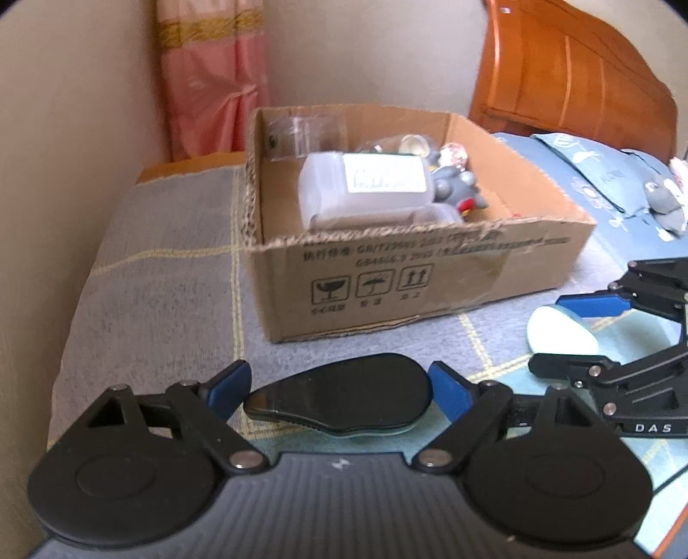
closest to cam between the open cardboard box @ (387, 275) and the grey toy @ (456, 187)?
the open cardboard box
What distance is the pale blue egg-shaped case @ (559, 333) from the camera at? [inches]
6.5 inches
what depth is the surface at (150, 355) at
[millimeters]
173 millimeters
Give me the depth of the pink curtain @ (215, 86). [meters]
0.514 meters
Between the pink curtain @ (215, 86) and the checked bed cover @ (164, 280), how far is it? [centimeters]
51.4 centimeters
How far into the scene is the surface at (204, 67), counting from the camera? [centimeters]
46.7 centimeters
